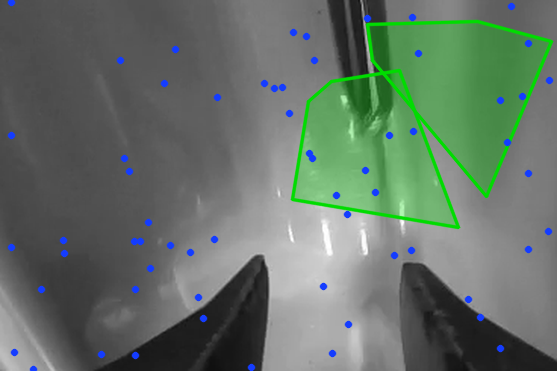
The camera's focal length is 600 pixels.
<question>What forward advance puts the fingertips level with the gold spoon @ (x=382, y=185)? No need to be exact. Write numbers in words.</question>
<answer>three centimetres</answer>
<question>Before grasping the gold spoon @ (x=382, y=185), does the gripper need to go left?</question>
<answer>no</answer>
